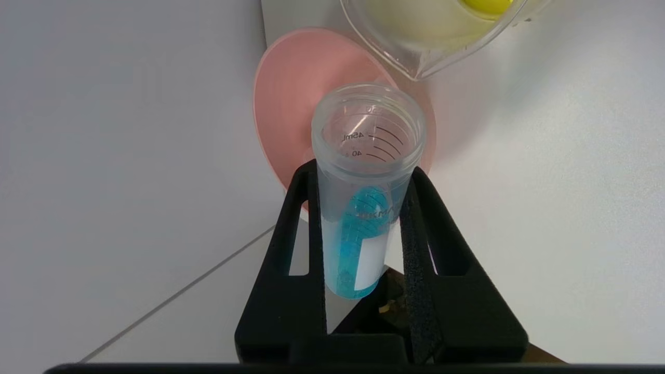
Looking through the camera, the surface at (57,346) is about 269 mm away.
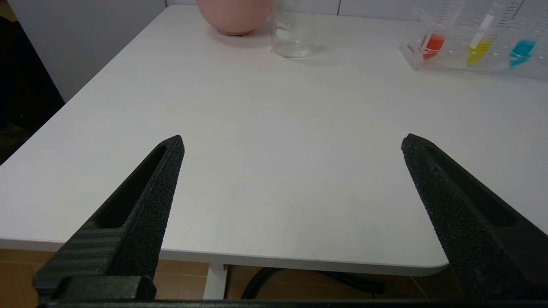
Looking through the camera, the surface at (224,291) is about 968 mm away.
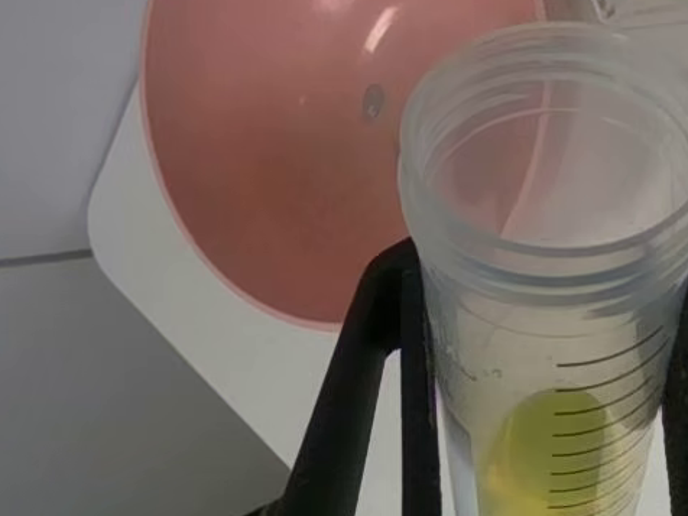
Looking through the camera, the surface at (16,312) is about 476 mm away.
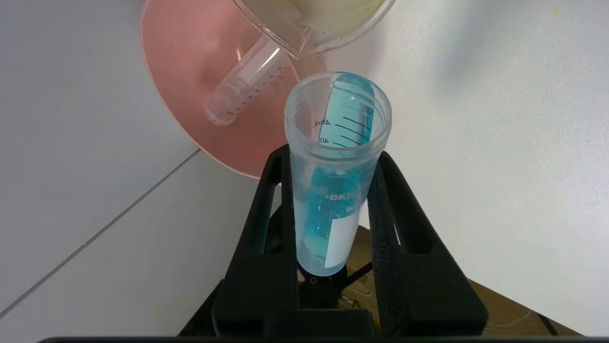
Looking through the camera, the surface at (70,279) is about 326 mm away.
